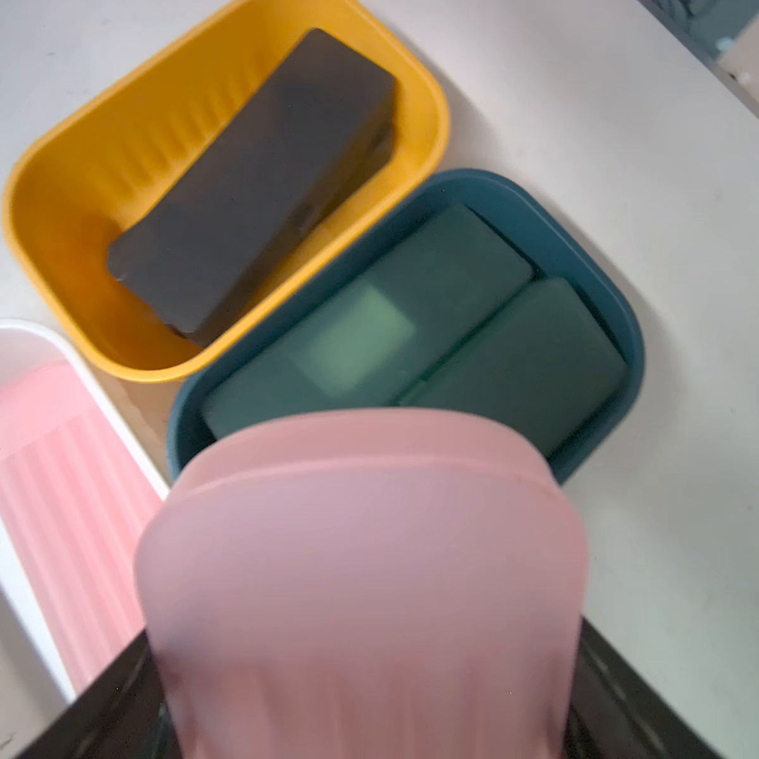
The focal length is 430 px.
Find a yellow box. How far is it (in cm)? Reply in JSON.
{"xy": [96, 172], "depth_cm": 27.7}
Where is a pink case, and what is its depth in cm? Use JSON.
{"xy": [75, 499], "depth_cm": 25.1}
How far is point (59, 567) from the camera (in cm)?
24.3
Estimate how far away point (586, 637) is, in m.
0.079
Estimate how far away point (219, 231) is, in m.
0.243
